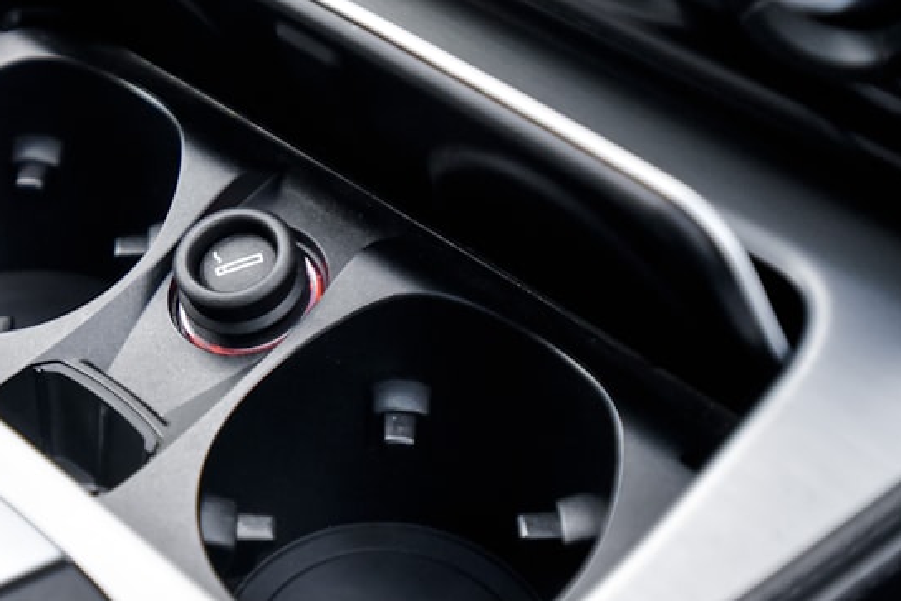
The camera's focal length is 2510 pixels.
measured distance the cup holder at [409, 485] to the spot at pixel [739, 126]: 11 cm
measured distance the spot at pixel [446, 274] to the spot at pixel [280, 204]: 4 cm
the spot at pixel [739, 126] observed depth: 48 cm
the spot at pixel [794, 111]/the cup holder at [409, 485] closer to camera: The spot at pixel [794, 111]
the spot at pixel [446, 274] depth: 51 cm
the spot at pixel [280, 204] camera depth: 54 cm
